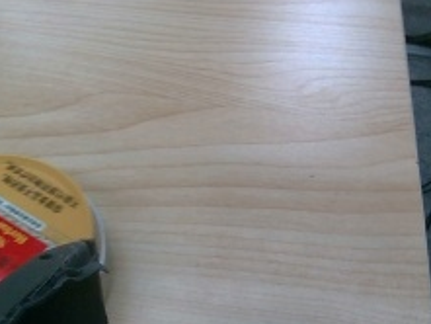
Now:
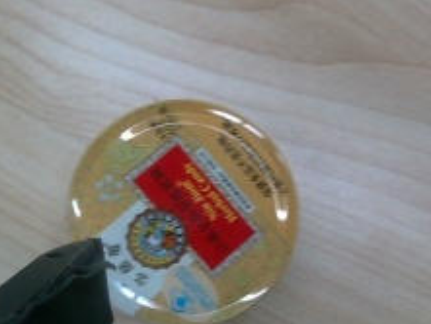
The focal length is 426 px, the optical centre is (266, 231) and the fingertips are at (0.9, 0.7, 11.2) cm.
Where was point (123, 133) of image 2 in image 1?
out of view
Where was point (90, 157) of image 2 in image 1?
out of view
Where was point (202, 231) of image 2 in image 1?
out of view
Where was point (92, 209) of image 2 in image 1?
out of view
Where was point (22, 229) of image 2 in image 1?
out of view
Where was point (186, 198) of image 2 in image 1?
out of view
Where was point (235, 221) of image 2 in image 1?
[26, 241]
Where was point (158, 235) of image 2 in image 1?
out of view
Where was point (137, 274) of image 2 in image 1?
out of view
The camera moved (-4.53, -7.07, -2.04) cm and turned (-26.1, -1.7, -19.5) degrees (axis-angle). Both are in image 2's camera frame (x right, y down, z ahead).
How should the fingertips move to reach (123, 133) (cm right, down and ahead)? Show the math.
In image 1: out of view, so can't triangulate
Depth by eye: about 12.7 cm
Right of the camera = (x - centre x) * depth / focal length = (123 - 266) * 12.7 / 426 = -4.3 cm
Down from the camera = (y - centre y) * depth / focal length = (133 - 231) * 12.7 / 426 = -2.9 cm
Offset = (right, down, depth) - fingertips = (-4.3, -2.9, 12.7) - (0.9, 0.7, 11.2) = (-5.2, -3.6, 1.5) cm
Between the fingers? no
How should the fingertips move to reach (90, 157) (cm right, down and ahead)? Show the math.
In image 1: out of view, so can't triangulate
Depth by eye: about 12.6 cm
Right of the camera = (x - centre x) * depth / focal length = (90 - 266) * 12.6 / 426 = -5.2 cm
Down from the camera = (y - centre y) * depth / focal length = (157 - 231) * 12.6 / 426 = -2.2 cm
Offset = (right, down, depth) - fingertips = (-5.2, -2.2, 12.6) - (0.9, 0.7, 11.2) = (-6.1, -2.9, 1.4) cm
Between the fingers? no
